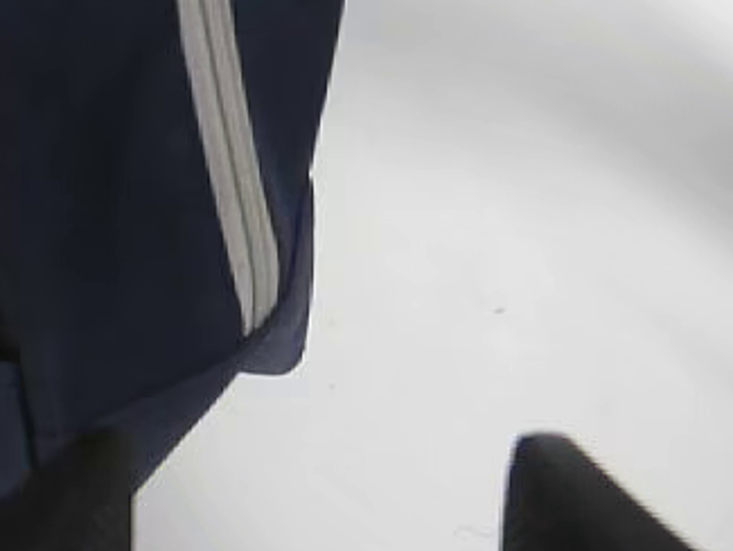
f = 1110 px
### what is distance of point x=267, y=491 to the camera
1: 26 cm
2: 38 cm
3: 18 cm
2

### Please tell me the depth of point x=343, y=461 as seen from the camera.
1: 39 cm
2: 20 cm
1

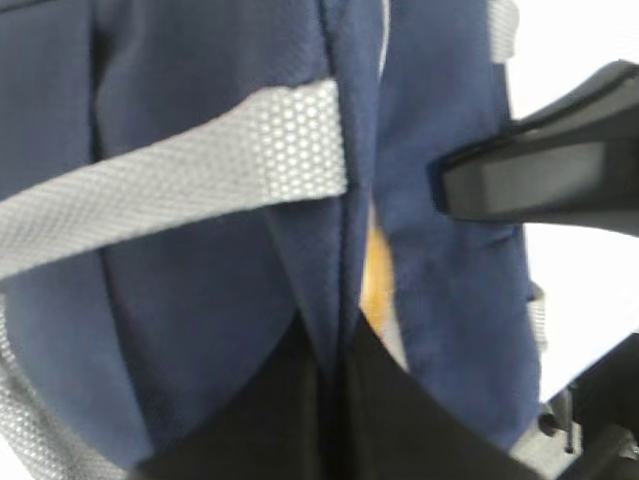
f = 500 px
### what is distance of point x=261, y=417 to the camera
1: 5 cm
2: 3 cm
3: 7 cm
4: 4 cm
3

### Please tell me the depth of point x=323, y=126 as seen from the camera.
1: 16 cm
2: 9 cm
2

